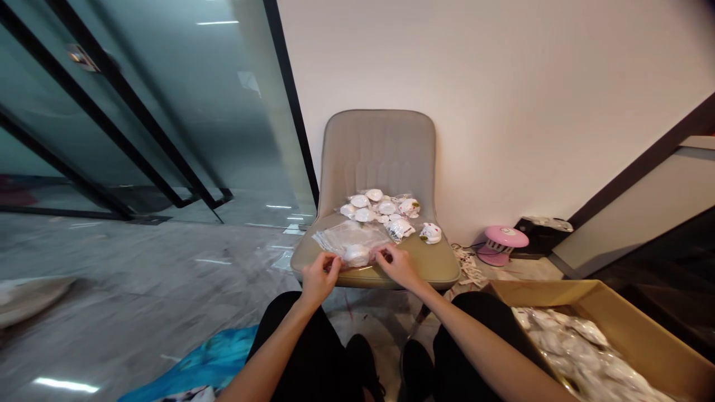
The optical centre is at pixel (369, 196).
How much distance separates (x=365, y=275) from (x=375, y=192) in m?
0.37

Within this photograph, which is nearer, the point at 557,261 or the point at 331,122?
the point at 331,122

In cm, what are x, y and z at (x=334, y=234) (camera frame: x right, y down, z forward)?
(-11.0, 16.1, 56.4)

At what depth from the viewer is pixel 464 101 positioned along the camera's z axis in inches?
32.51

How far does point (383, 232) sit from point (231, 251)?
104.4cm

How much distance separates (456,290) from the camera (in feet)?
2.69

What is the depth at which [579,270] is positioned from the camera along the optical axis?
2.860 ft

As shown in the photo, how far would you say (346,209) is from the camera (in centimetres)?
66.2

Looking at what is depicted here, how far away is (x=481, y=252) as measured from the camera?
3.390 feet

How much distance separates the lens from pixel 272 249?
1.09 m

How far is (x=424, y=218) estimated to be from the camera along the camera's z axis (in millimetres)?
663

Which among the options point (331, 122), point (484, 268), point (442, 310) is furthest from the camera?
point (484, 268)

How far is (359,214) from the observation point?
24.39 inches

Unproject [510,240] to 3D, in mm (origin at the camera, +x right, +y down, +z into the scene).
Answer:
(691, 285, 862)

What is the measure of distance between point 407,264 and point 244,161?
62.54 inches

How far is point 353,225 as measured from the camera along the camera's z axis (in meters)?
0.63

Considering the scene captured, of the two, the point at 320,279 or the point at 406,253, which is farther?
the point at 406,253

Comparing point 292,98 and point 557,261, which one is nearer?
point 292,98

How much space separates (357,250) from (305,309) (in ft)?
0.60

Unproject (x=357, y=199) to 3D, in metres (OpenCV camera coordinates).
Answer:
(-0.044, 0.013, 0.641)

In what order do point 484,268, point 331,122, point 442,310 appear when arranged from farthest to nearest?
1. point 484,268
2. point 331,122
3. point 442,310

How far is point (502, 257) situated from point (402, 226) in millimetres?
787

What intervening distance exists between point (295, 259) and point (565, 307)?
1107mm
